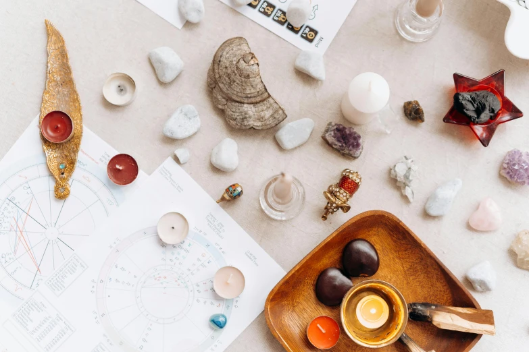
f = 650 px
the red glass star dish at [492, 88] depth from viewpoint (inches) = 30.4
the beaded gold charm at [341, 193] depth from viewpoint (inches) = 29.2
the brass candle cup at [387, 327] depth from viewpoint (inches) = 28.8
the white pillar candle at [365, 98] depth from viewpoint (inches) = 28.9
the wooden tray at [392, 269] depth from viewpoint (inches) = 30.1
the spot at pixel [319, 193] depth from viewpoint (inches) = 30.8
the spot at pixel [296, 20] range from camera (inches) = 30.6
